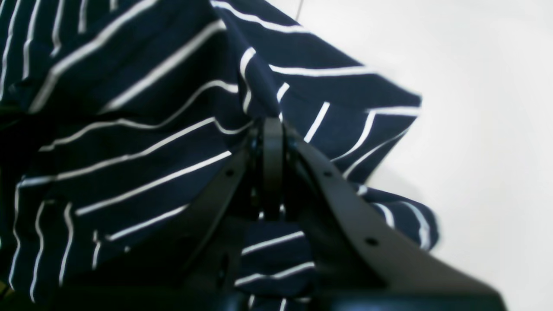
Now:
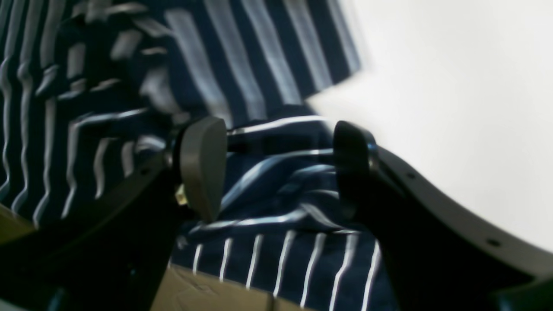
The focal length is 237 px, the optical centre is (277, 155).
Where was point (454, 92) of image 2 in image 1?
[406, 162]
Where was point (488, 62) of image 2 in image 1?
[436, 136]
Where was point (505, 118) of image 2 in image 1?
[455, 188]
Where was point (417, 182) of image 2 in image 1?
on the gripper
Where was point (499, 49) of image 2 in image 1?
[446, 123]
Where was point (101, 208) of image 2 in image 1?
on the gripper
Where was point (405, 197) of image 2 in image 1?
on the gripper
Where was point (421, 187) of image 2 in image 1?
on the gripper
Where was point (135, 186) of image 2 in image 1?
on the gripper
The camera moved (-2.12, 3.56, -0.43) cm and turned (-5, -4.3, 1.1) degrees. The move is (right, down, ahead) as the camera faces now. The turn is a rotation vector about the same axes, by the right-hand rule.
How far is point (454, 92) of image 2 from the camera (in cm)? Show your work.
Same point in image 1: (406, 162)
Lens distortion: small
Without the rotation = (406, 162) rotated by (5, 4.3, -1.1) degrees = (430, 138)
Shift in y = 138 − 92 = 46 px
Pixels from centre = 138 − 155 = -17 px
Depth = (focal length × move down − pixels from centre × move ahead) / shift = (237 × 3.56 − (-17) × (-0.43)) / 46 = (843.72 − 7.31) / 46 = 836.41 / 46 = 18.2 cm
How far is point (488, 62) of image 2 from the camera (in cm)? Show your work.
Same point in image 1: (436, 136)
Lens distortion: small
Without the rotation = (436, 136) rotated by (5, 4.3, -1.1) degrees = (465, 110)
Shift in y = 110 − 62 = 48 px
Pixels from centre = 110 − 155 = -45 px
Depth = (focal length × move down − pixels from centre × move ahead) / shift = (237 × 3.56 − (-45) × (-0.43)) / 48 = (843.72 − 19.35) / 48 = 824.37 / 48 = 17.2 cm
